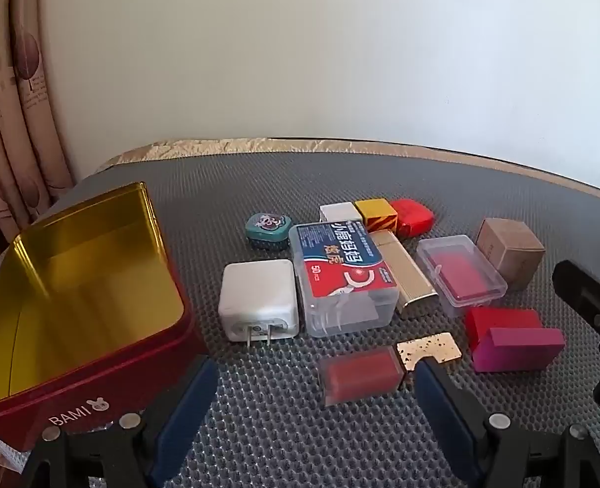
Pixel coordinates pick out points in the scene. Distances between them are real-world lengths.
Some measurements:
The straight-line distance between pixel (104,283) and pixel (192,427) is 223 millimetres.
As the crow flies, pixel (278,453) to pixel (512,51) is 675 millimetres.
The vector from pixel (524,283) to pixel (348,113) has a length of 436 millimetres.
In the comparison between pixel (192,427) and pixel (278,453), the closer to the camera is pixel (192,427).
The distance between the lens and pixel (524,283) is 213 millimetres.
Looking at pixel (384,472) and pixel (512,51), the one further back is pixel (512,51).
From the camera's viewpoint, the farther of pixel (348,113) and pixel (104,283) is pixel (348,113).
